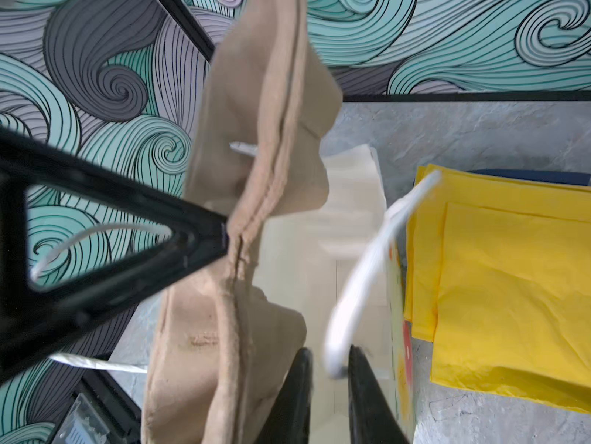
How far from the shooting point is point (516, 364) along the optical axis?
0.237 metres

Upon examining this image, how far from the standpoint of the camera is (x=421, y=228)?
301mm

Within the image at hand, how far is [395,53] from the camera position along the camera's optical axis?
0.467 metres

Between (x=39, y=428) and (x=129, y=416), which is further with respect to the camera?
(x=39, y=428)

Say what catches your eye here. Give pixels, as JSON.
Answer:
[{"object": "white bag handle", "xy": [371, 261]}]

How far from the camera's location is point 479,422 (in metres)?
0.270

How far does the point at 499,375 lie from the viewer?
23.2 centimetres

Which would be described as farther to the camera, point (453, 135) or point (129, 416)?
point (129, 416)

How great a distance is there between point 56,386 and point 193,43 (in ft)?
2.588

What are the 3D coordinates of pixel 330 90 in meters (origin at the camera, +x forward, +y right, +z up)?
(0.116, 0.017, 0.058)

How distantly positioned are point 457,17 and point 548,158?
0.836 feet

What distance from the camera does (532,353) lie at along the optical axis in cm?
23.5

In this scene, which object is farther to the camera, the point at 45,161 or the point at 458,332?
the point at 458,332

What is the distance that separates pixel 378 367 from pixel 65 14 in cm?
72.7

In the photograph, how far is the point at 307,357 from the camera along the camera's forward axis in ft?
0.302

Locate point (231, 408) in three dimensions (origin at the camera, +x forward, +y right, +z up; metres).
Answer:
(0.078, -0.018, -0.052)

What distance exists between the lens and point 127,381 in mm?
564

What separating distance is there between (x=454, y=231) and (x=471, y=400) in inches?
7.63
